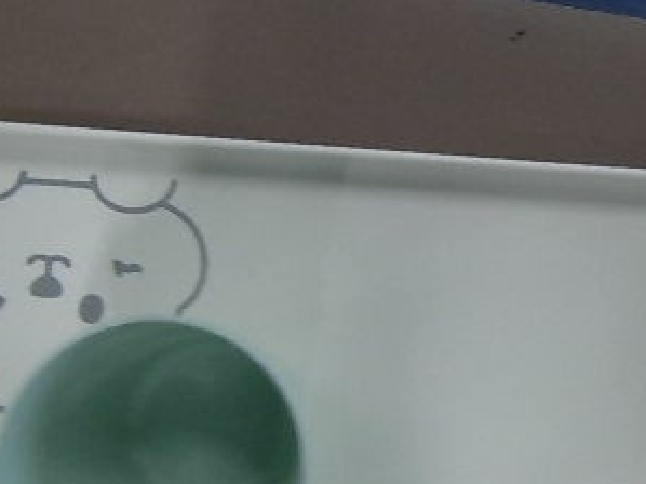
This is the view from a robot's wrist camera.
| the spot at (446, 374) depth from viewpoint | 32.8 centimetres |
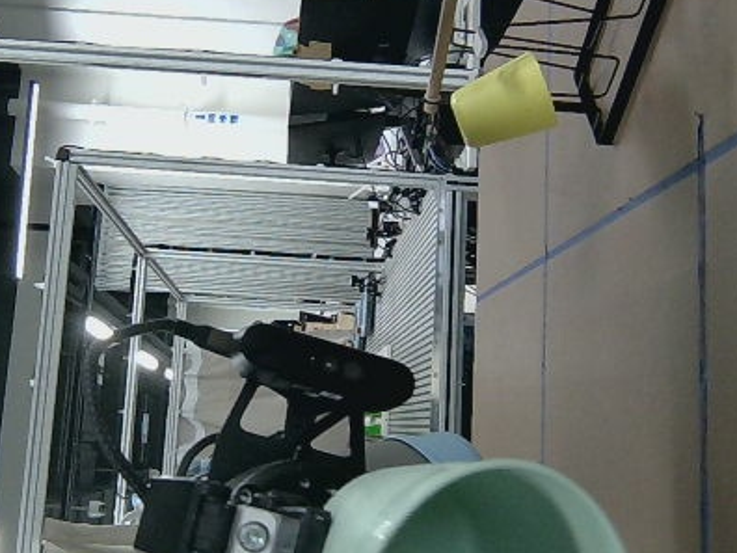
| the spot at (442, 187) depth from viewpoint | 215.9 centimetres |
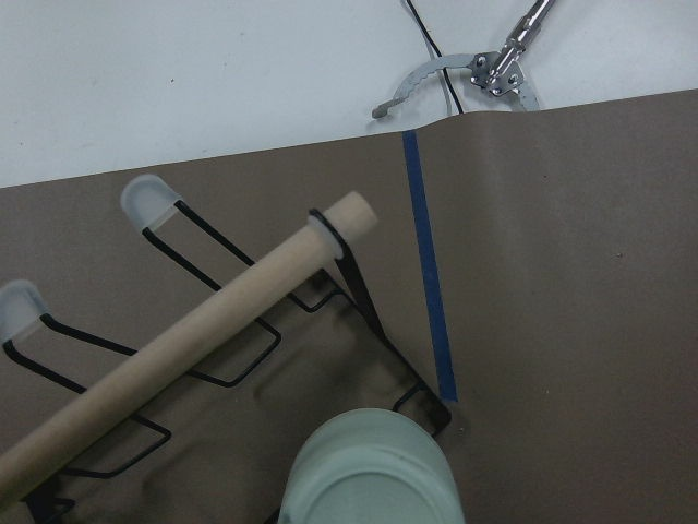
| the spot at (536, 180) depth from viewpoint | 34.8 centimetres |
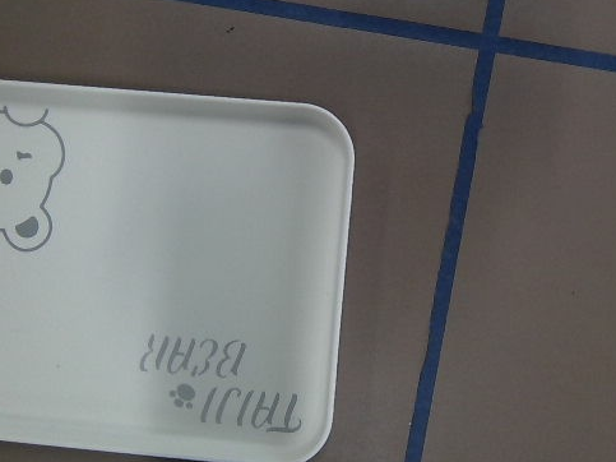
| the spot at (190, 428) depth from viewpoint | 37.6 centimetres |
